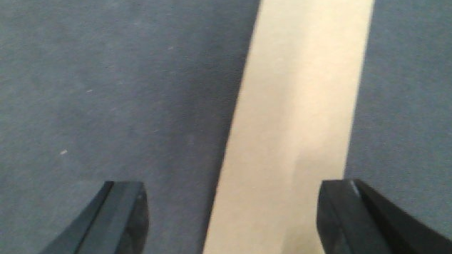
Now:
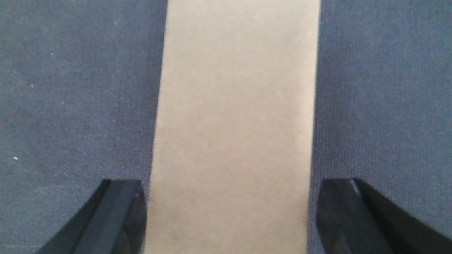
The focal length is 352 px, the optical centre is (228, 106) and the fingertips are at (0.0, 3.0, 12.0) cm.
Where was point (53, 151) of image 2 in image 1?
[98, 150]
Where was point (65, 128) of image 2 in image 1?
[113, 131]
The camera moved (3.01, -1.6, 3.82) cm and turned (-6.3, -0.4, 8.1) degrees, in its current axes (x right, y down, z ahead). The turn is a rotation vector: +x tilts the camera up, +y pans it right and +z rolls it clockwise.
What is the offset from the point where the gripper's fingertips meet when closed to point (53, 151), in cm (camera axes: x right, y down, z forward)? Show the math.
Same point in image 1: (98, 150)
Lens distortion: small
Corrected for the turn = (98, 150) rotated by (6.3, 0.4, -8.1) degrees = (107, 129)
Parallax in x = 107 - 53 = 54 px
Pixels from centre = 107 - 228 = -121 px
Depth = (focal length * move right - pixels from centre * move ahead) / parallax = (352 * 3.01 - (-121) * 3.82) / 54 = (1059.52 - (-462.22)) / 54 = 1521.74 / 54 = 28.2 cm
Right of the camera ~ -13.8 cm
Down from the camera ~ 3.6 cm
Offset = (right, down, depth) - fingertips = (-13.8, 3.6, 28.2) - (0.0, 3.0, 12.0) = (-13.8, 0.6, 16.2) cm
Is that point where the fingertips would close? no
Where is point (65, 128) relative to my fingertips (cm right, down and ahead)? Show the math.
Same point in image 1: (113, 131)
Lens distortion: small
Corrected for the turn = (113, 131) rotated by (6.3, 0.4, -8.1) degrees = (118, 108)
Parallax in x = 118 - 65 = 53 px
Pixels from centre = 118 - 228 = -110 px
Depth = (focal length * move right - pixels from centre * move ahead) / parallax = (352 * 3.01 - (-110) * 3.82) / 53 = (1059.52 - (-420.2)) / 53 = 1479.72 / 53 = 27.9 cm
Right of the camera ~ -12.7 cm
Down from the camera ~ 1.7 cm
Offset = (right, down, depth) - fingertips = (-12.7, 1.7, 27.9) - (0.0, 3.0, 12.0) = (-12.7, -1.3, 15.9) cm
Is that point where the fingertips would close? no
